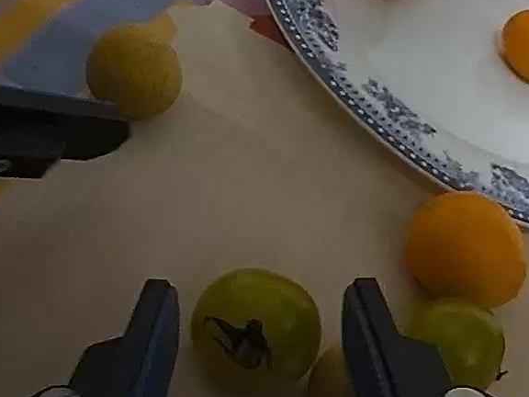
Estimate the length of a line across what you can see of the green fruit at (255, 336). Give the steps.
True span ≈ 2.8 cm
Edge pixels: (255, 267), (255, 391)
Span in pixels = 391 - 267 = 124 px
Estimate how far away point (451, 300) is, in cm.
13.9
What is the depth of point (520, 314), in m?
0.17
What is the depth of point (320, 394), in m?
0.12
